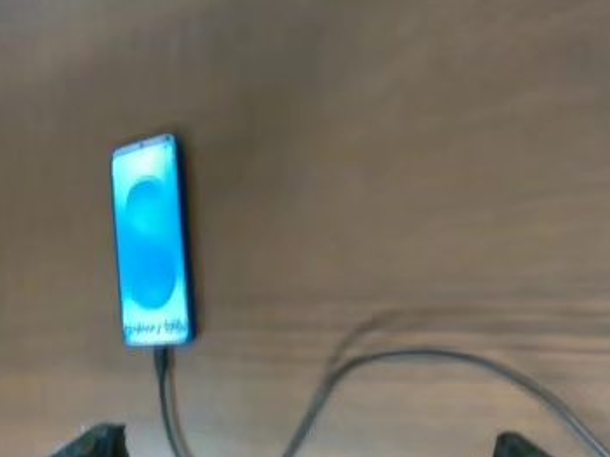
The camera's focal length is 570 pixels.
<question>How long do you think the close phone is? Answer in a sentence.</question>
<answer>From one end to the other, the close phone is roughly 6.3 in.</answer>
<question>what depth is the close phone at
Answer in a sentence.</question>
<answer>Seen from the camera, the close phone lies at a depth of 17.6 in.</answer>
